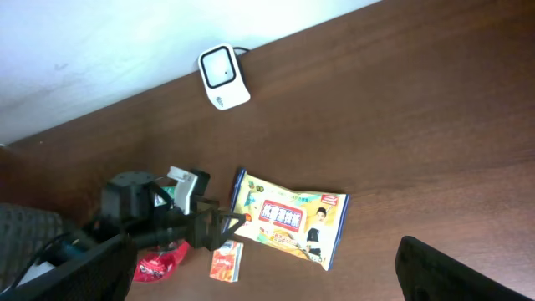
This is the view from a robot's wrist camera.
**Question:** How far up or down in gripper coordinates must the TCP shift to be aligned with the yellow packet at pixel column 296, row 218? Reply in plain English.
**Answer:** The gripper should go 27 cm down.

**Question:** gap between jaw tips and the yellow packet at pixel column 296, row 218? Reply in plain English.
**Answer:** The yellow packet at pixel column 296, row 218 is 45 cm away.

